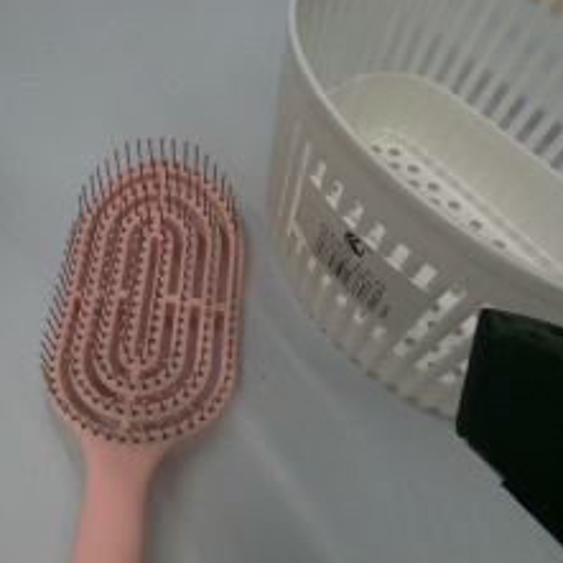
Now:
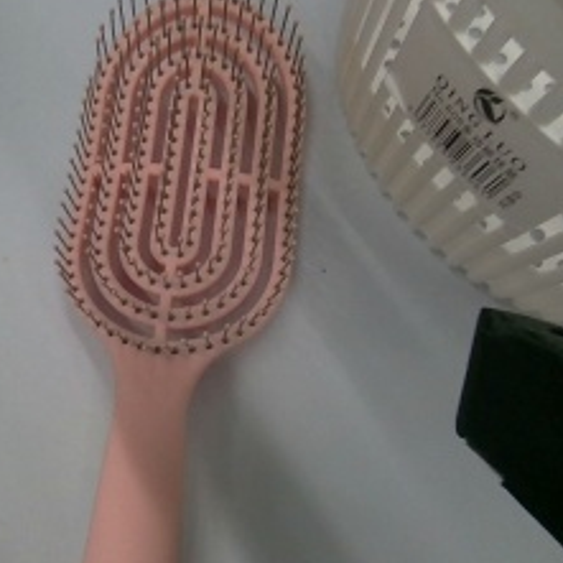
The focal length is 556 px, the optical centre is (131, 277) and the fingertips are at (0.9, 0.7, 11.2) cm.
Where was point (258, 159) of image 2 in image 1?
[207, 286]
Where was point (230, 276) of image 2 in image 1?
[184, 379]
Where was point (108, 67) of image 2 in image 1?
[88, 216]
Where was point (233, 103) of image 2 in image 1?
[185, 243]
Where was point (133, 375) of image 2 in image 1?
[102, 460]
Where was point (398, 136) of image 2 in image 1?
[309, 268]
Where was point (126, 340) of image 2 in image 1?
[96, 431]
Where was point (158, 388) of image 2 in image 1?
[123, 471]
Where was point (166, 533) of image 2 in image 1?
out of view
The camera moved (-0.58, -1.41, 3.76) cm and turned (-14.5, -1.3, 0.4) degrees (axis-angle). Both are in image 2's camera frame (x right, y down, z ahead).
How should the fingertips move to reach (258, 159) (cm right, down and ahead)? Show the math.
Match in image 1: (207, 286)
Lens distortion: small
Without the rotation = (207, 286) rotated by (14.5, 1.3, -0.4) degrees = (222, 142)
Disparity in x = 222 - 258 = -36 px
Pixels from centre = 222 - 131 = 91 px
Depth = (focal length * move right - pixels from centre * move ahead) / disparity = (556 * (-0.58) - 91 * 3.76) / (-36) = (-322.48 - 342.16) / (-36) = -664.64 / (-36) = 18.5 cm
Right of the camera = (x - centre x) * depth / focal length = (258 - 131) * 18.5 / 556 = 4.2 cm
Down from the camera = (y - centre y) * depth / focal length = (159 - 277) * 18.5 / 556 = -3.9 cm
From the fingertips = (right, down, depth) - fingertips = (4.2, -3.9, 18.5) - (0.9, 0.7, 11.2) = (3.3, -4.6, 7.3) cm
Between the fingers? no
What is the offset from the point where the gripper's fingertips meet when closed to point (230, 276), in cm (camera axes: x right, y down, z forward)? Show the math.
Match in image 1: (184, 379)
Lens distortion: small
Without the rotation = (184, 379) rotated by (14.5, 1.3, -0.4) degrees = (196, 237)
Disparity in y = 237 - 276 = -39 px
Pixels from centre = 237 - 277 = -40 px
Depth = (focal length * move down - pixels from centre * move ahead) / disparity = (556 * (-1.41) - (-40) * 3.76) / (-39) = (-783.96 - (-150.4)) / (-39) = -633.56 / (-39) = 16.2 cm
Right of the camera = (x - centre x) * depth / focal length = (230 - 131) * 16.2 / 556 = 2.9 cm
Down from the camera = (y - centre y) * depth / focal length = (276 - 277) * 16.2 / 556 = 0.0 cm
From the fingertips = (right, down, depth) - fingertips = (2.9, 0.0, 16.2) - (0.9, 0.7, 11.2) = (2.0, -0.7, 5.0) cm
Between the fingers? no
